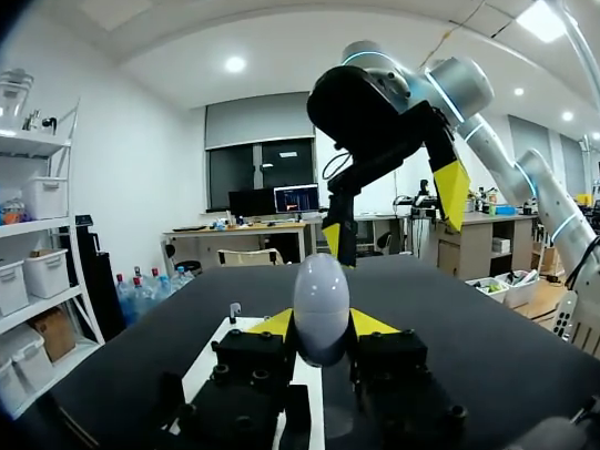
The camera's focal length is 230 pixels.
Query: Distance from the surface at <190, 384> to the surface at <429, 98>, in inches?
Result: approx. 19.1 in
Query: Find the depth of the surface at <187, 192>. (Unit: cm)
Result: approx. 305.4 cm
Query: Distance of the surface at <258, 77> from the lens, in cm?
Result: approx. 234.5 cm
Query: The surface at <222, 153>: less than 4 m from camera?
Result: yes
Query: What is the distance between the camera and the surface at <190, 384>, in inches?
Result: approx. 7.7 in
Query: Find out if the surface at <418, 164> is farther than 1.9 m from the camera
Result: yes
